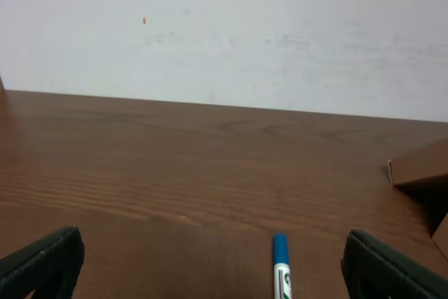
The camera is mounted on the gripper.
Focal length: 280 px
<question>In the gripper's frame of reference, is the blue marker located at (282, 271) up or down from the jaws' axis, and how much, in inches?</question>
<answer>5.8 in down.</answer>
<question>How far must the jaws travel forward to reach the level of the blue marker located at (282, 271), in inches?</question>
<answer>4.3 in.</answer>
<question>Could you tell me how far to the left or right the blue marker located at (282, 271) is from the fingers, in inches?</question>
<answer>2.6 in right.</answer>
